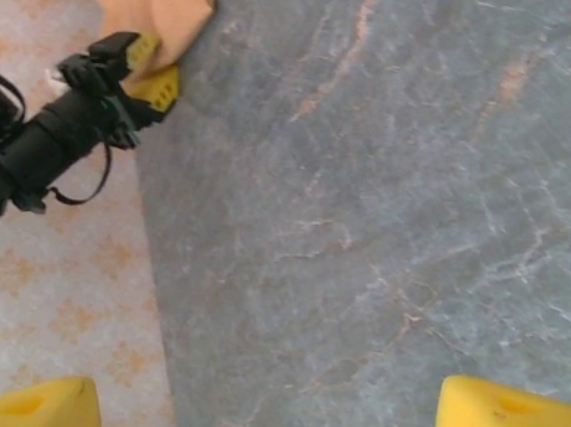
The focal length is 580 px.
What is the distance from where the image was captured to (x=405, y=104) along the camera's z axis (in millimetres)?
330

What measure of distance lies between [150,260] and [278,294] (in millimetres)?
353

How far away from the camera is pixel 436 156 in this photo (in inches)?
12.44

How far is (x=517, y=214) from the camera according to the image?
0.915ft

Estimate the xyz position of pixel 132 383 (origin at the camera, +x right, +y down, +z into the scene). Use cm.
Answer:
(-19.9, 22.1, 74.7)

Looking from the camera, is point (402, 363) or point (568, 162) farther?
point (402, 363)

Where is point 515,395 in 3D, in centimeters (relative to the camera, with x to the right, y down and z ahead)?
(3.3, 2.6, 8.4)

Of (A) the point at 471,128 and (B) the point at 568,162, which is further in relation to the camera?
(A) the point at 471,128

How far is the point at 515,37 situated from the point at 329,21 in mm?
141

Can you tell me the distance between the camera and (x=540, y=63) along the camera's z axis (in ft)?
0.85

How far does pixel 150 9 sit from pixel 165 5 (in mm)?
33

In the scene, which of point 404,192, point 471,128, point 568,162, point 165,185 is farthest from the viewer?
point 165,185

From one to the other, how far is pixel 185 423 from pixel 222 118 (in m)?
0.38

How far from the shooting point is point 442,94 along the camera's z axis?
0.31 meters

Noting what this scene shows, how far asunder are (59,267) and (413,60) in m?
0.55

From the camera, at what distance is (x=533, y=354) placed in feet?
0.93

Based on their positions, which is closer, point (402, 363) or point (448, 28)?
point (448, 28)

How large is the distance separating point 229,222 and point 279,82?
0.15m

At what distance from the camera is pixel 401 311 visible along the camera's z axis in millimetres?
355

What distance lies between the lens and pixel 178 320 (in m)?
0.67

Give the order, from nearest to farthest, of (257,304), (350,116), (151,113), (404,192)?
(404,192), (350,116), (257,304), (151,113)

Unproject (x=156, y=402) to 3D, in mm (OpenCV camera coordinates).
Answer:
(-171, 249, 760)

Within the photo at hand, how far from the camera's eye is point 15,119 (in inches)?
19.28
